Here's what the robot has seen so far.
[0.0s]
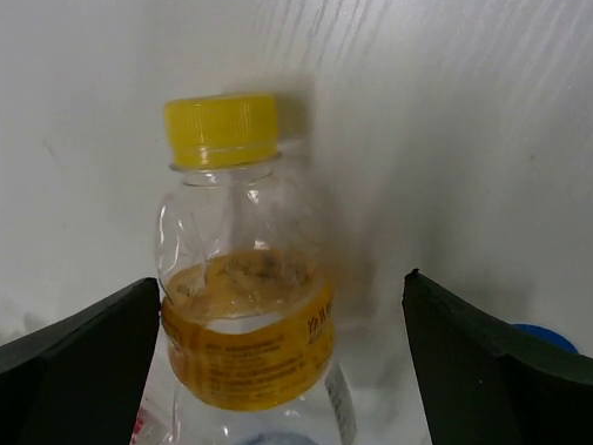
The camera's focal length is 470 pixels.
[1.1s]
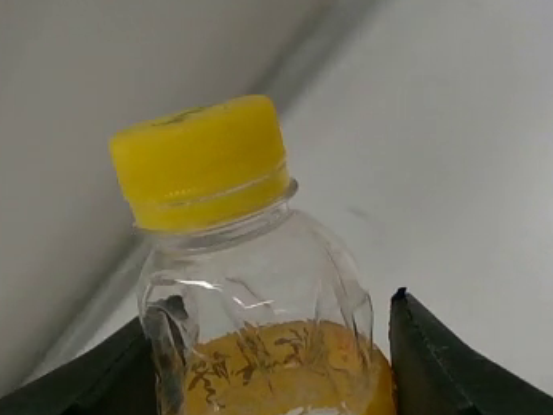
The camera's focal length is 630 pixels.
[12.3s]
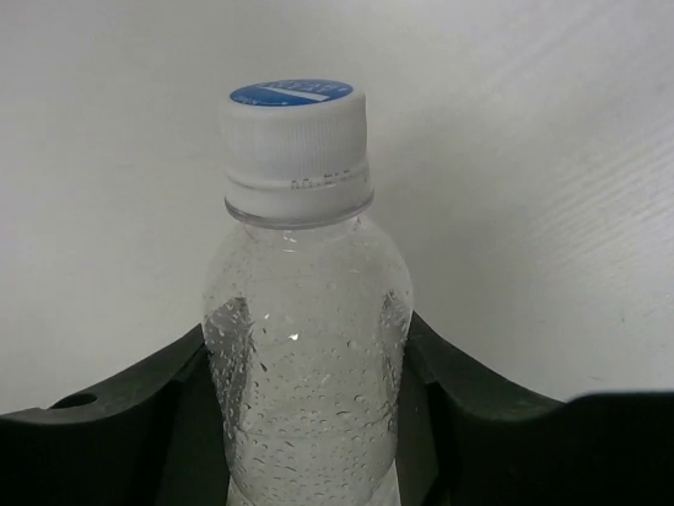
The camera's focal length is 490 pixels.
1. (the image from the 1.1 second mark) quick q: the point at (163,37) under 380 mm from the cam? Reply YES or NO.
NO
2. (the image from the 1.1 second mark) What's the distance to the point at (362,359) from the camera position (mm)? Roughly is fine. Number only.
120
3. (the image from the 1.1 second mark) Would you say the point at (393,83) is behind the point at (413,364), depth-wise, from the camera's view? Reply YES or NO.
YES
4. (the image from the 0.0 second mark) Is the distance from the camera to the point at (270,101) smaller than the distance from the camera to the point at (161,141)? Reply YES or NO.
YES
